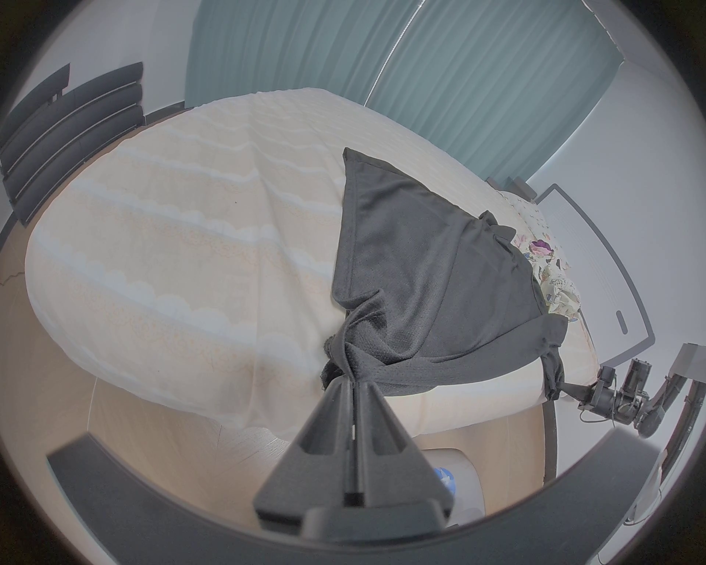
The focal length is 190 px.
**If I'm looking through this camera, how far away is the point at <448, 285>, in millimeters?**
221 millimeters.

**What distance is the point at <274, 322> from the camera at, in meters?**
0.120 meters.

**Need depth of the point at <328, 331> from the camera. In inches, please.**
5.3 inches.

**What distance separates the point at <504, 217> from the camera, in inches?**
28.2 inches.

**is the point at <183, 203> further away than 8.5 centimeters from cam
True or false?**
True.

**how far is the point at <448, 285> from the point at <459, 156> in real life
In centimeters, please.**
178.7 centimeters.

